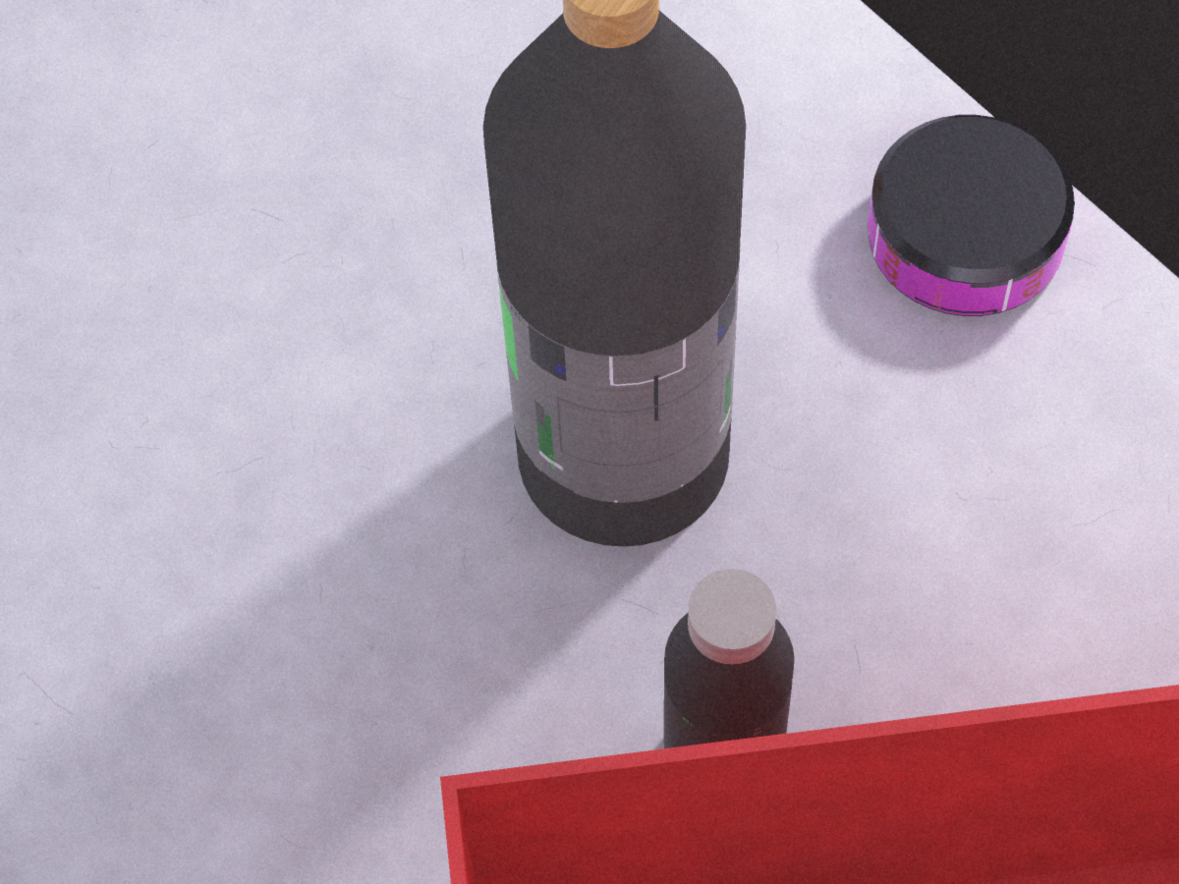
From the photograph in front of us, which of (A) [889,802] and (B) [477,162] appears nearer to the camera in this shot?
(A) [889,802]

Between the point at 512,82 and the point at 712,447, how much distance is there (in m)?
0.215

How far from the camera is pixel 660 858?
0.893 metres

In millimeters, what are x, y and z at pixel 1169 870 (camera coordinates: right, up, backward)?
(219, -162, -962)

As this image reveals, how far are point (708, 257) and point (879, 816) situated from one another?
0.202 m

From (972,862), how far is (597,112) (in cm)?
32.3

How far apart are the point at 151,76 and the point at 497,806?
0.464 meters

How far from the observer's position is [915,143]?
108.3 centimetres

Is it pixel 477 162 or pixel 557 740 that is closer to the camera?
pixel 557 740

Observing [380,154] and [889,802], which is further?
[380,154]

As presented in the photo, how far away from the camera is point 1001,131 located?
42.70 inches

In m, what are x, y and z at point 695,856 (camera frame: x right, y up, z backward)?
(0.037, -0.145, -0.894)

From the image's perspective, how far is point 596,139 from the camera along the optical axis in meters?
0.811

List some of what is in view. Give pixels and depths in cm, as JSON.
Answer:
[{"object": "bottle", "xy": [727, 664], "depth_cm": 87.6}]

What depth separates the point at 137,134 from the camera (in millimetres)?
1138

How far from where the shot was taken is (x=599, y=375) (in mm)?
912

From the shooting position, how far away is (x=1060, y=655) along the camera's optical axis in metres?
1.008

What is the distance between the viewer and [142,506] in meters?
1.050
